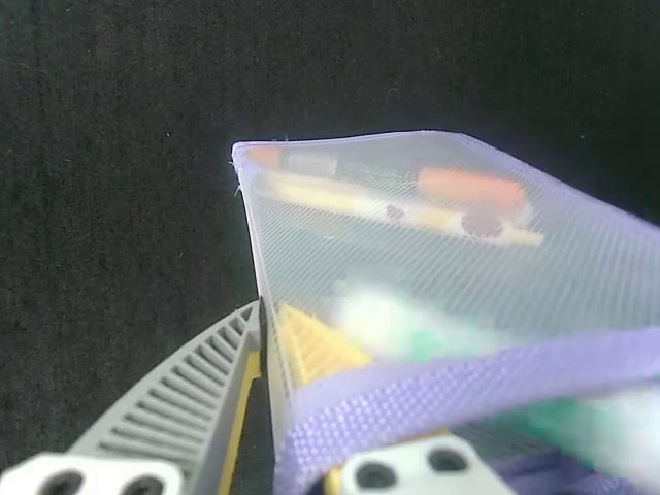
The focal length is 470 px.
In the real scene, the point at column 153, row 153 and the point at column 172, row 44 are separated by 0.060 metres, point to point.
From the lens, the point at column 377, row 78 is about 0.266 metres away.
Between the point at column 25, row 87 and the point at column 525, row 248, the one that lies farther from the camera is the point at column 25, row 87.
